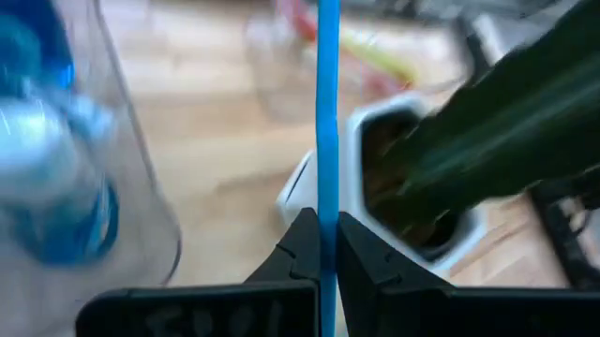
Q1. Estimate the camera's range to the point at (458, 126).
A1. 17.4 centimetres

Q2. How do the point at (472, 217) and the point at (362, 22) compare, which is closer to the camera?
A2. the point at (472, 217)

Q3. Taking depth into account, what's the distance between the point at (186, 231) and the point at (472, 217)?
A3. 24.0 centimetres

